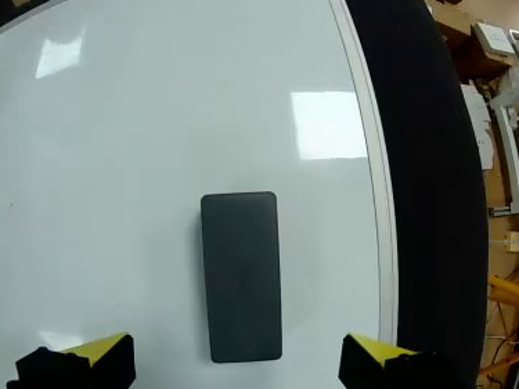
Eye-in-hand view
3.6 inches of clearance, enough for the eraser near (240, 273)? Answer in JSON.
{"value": true}

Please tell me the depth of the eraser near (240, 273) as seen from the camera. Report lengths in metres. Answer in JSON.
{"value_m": 0.177}

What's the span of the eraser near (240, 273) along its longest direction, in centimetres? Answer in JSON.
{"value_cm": 10.8}

